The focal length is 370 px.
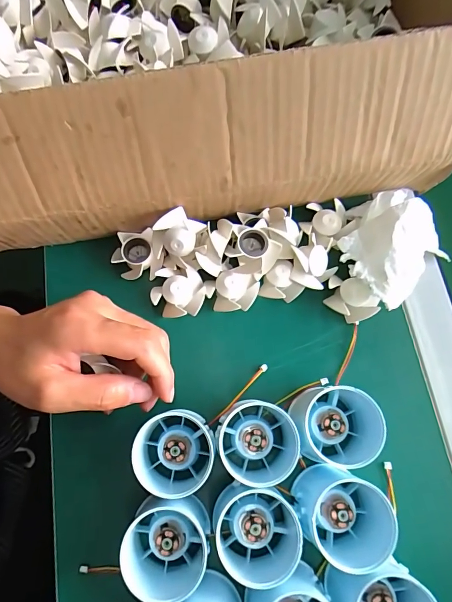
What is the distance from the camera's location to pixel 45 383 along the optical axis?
21.8 centimetres

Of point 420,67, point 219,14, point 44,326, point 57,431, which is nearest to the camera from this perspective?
point 44,326

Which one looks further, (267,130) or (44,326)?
(267,130)

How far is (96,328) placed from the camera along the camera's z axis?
0.217m

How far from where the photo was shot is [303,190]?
0.296m

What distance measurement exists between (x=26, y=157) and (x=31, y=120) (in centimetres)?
2.4

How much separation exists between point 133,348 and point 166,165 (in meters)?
0.130

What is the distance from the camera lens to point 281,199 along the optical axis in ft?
1.005

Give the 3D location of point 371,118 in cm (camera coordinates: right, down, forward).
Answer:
(9.7, -12.2, 25.7)

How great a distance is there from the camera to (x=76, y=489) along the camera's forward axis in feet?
0.904

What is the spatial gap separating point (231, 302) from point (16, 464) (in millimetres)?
365

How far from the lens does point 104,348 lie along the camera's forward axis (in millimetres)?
220

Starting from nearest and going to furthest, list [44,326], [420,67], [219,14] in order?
[44,326], [420,67], [219,14]

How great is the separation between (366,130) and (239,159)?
8.9 centimetres

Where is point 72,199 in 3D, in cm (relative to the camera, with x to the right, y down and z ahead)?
(-10.9, -7.1, 25.9)

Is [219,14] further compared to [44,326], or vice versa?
[219,14]

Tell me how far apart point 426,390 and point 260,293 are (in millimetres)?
150

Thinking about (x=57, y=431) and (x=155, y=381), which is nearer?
(x=155, y=381)

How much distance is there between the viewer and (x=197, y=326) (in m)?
0.310

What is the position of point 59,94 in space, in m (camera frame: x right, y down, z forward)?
(-0.100, -0.124, 0.221)

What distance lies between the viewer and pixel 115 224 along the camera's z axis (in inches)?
11.61

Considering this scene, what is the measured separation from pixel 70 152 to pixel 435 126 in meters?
0.250

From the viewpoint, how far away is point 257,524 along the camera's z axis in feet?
0.769
